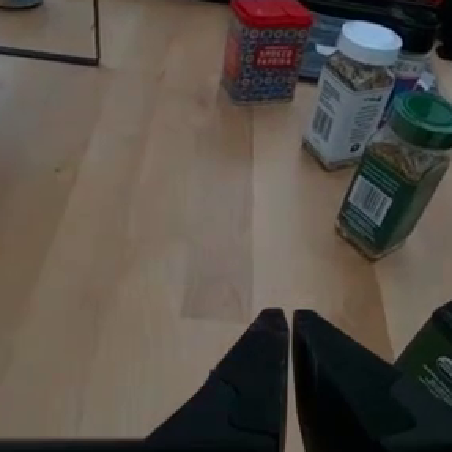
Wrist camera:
Q: Distance, the green-lidded jar at pixel [410, 147] to the white-capped jar at pixel [355, 81] (mm)?
A: 96 millimeters
Q: Hey, how wide's the green-lidded jar at pixel [410, 147] (mm)?
A: 49 millimeters
Q: I'd like the real length of the green-lidded jar at pixel [410, 147], please. I need it in mm.
A: 109 millimeters
